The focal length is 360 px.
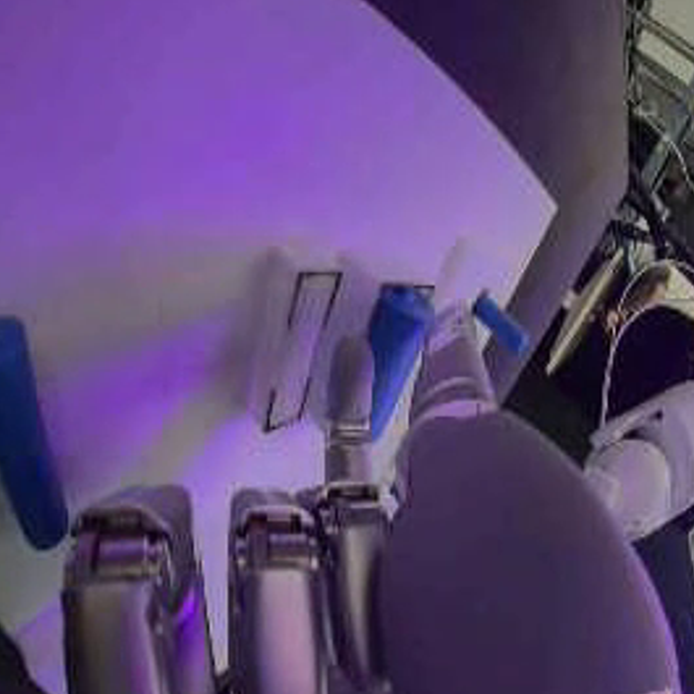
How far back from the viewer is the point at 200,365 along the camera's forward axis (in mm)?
114

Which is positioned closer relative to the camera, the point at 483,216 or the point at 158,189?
the point at 158,189

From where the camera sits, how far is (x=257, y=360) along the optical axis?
0.429 feet

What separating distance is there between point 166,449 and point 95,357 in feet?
0.139

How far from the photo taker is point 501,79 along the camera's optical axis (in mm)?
145

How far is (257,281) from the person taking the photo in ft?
0.378

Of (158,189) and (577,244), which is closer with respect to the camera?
(158,189)

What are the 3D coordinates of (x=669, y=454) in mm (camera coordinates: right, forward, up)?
(329, 256, -70)

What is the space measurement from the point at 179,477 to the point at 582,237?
53.3 cm

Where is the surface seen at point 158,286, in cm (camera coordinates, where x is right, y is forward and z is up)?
(-5.1, 9.1, 1.5)

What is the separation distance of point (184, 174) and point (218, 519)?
0.421 feet

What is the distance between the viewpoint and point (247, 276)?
0.111 meters

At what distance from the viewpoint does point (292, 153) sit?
10.1 cm

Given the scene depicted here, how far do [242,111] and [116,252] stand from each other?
0.133ft

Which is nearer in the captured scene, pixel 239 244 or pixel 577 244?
pixel 239 244

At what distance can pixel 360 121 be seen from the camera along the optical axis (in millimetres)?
111

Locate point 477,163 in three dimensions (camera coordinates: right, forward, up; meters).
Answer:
(0.063, 0.167, 0.077)

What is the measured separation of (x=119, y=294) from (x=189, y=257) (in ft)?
0.067

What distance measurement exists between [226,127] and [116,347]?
53 mm

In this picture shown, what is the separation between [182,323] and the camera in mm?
102

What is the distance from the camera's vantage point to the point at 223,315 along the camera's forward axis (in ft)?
0.366

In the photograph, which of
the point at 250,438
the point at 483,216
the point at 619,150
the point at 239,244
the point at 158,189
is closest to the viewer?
the point at 158,189

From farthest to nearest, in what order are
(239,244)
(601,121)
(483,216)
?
(601,121), (483,216), (239,244)
